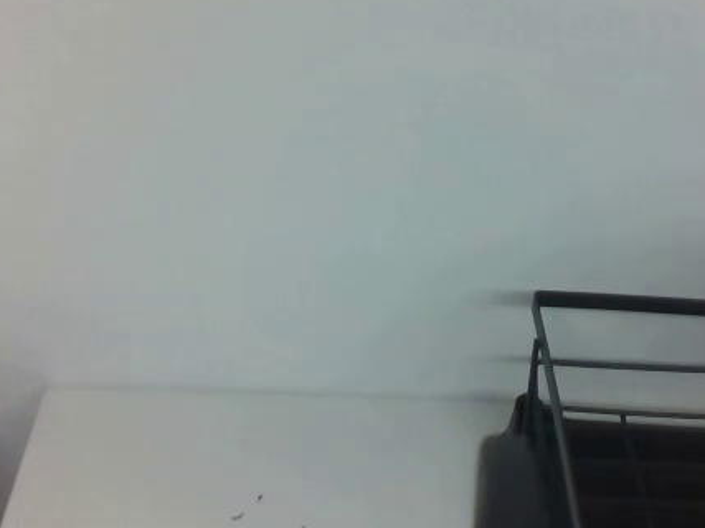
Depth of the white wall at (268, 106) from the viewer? 53.3 cm
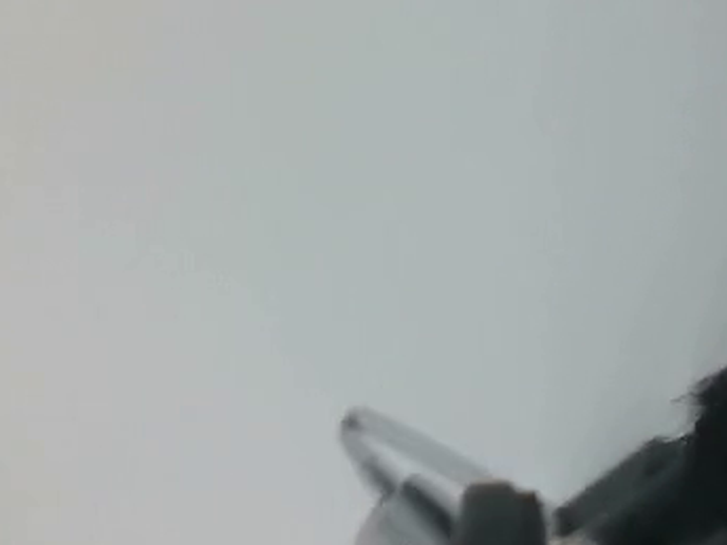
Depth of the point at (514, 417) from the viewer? 126.0 cm
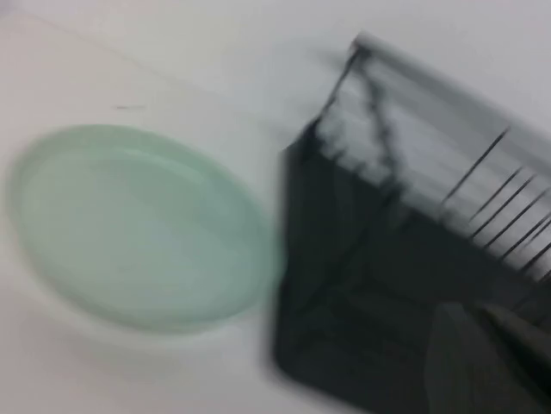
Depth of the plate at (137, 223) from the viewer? 37.6 cm
